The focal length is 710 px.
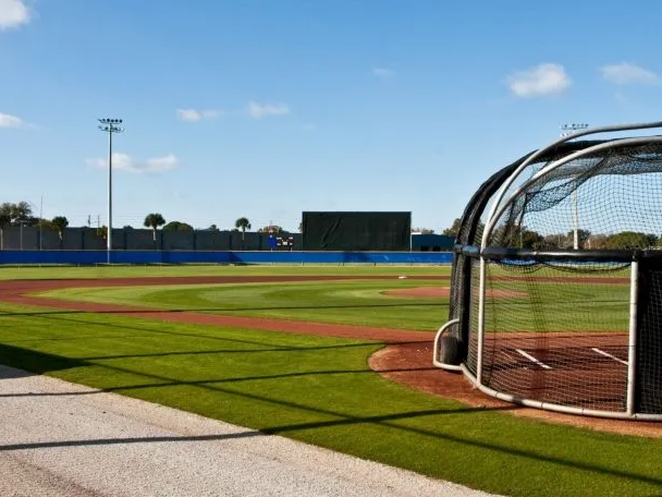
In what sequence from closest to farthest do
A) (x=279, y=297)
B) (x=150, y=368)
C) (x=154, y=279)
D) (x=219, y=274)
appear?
(x=150, y=368)
(x=279, y=297)
(x=154, y=279)
(x=219, y=274)

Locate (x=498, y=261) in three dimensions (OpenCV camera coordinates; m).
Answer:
(2.16, 0.16, 9.14)

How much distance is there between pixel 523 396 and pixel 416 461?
10.4 ft

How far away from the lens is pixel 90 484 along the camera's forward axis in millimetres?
5679

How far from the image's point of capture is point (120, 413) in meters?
8.19

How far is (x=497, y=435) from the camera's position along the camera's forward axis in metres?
7.21

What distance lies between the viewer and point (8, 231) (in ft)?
260

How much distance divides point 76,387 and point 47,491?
447 centimetres

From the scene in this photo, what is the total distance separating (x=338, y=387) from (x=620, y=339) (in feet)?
26.0

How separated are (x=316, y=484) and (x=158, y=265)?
5442 cm

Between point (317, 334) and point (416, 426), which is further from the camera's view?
point (317, 334)

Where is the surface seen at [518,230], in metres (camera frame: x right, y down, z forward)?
(2.82, -0.27, 10.60)

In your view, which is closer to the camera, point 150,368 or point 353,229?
point 150,368

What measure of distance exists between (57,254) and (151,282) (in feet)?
78.4

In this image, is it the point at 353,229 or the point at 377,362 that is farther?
the point at 353,229

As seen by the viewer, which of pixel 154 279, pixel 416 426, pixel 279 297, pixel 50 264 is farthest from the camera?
pixel 50 264

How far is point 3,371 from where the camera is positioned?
1111 cm

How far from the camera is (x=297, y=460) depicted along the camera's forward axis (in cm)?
633

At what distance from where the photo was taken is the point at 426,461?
6.31 metres

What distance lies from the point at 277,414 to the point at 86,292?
878 inches

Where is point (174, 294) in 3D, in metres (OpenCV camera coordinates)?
(-5.95, 1.77, 27.51)

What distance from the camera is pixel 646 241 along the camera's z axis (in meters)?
11.5

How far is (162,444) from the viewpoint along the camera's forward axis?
6.89 metres
